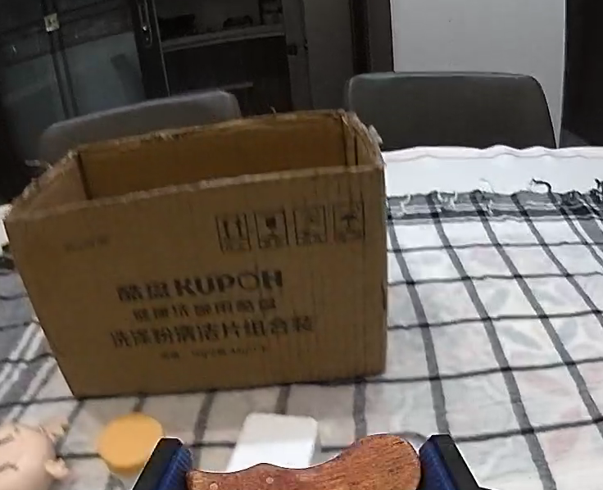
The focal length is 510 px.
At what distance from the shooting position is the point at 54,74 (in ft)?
5.091

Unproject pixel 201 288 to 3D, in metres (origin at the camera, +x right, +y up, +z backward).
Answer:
(-0.058, -0.024, -0.290)

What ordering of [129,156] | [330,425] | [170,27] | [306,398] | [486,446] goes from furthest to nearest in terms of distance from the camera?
[170,27], [129,156], [306,398], [330,425], [486,446]

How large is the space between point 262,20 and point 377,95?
3018 millimetres

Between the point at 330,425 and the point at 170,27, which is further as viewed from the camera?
the point at 170,27

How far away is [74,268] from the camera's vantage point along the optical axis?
0.280m

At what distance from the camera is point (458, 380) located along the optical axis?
32.4 cm

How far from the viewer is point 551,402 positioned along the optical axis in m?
0.295

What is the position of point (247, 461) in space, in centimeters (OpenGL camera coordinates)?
(-3.0, -11.7, -25.6)

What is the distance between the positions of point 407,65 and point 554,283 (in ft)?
4.000

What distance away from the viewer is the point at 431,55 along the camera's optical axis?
4.796 feet

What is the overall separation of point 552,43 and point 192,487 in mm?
1735

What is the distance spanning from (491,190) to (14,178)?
1764 millimetres

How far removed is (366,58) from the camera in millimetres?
1526

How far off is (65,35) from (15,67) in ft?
0.758

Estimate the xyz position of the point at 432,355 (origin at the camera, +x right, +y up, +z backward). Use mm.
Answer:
(95, -78, -351)

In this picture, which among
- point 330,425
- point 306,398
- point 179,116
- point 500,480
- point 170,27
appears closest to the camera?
point 500,480

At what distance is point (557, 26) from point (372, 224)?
155.1 centimetres

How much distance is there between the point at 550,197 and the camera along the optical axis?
58.0 centimetres

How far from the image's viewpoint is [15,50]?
4.905 feet

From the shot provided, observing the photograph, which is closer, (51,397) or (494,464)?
(494,464)

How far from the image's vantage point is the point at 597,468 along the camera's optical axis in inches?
9.55

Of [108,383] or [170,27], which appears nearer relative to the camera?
[108,383]
